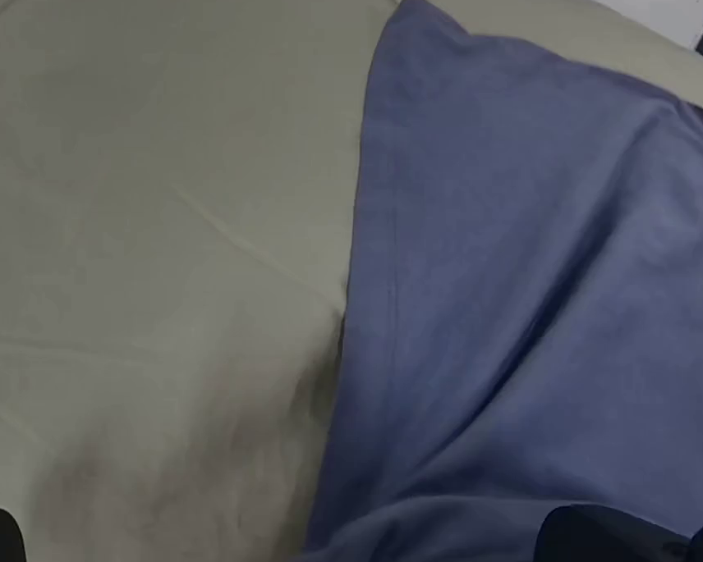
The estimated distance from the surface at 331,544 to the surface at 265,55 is 32.6 cm.
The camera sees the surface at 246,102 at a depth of 27.9 cm.
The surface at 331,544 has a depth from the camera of 13.1 cm.
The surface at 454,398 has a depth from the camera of 17.7 cm.
